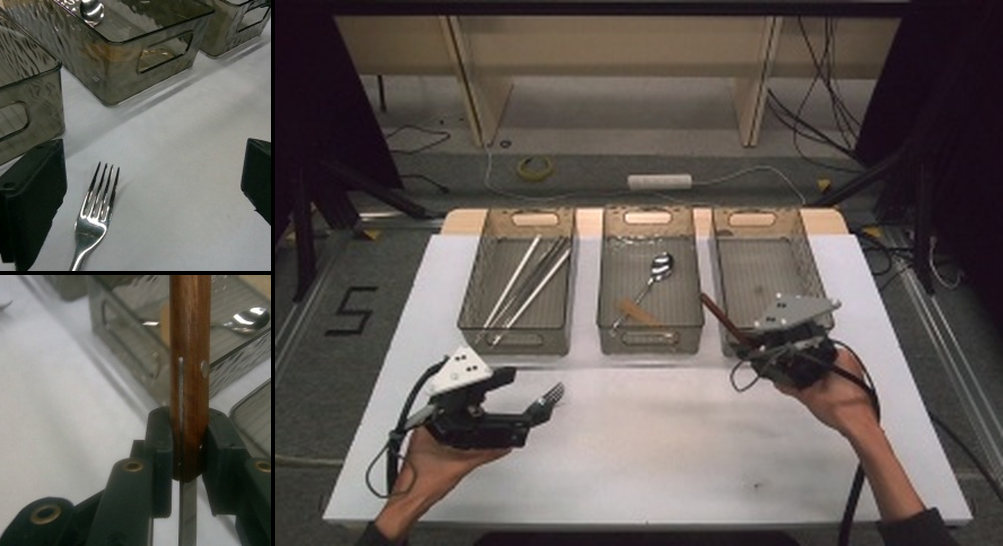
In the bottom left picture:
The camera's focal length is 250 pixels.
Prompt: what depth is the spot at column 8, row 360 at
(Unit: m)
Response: Estimated at 0.257 metres.

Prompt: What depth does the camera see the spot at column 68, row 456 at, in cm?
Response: Somewhere near 21.2 centimetres.

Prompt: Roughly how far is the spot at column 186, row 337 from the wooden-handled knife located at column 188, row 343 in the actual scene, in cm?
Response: Approximately 0.2 centimetres.

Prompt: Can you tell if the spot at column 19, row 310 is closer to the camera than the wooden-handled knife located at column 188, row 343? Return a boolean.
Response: False

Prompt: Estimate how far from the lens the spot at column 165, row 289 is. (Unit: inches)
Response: Roughly 12.2 inches.

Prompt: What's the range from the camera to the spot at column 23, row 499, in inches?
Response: Close to 7.6 inches.

